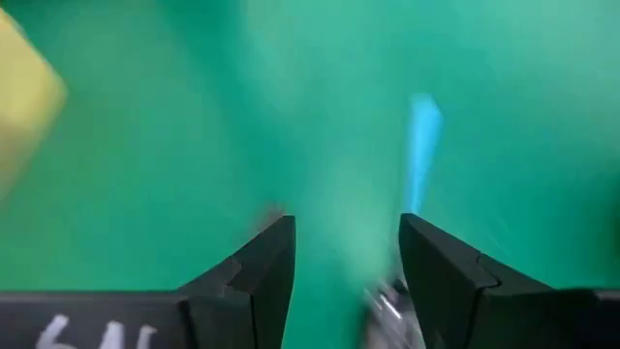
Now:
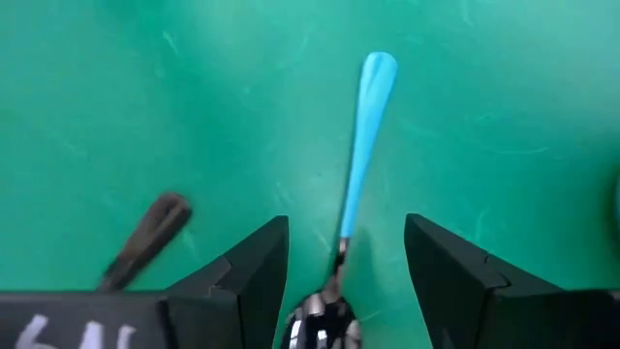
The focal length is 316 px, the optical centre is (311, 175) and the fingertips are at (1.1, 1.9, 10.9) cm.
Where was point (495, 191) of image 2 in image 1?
[510, 201]
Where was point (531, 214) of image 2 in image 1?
[541, 219]
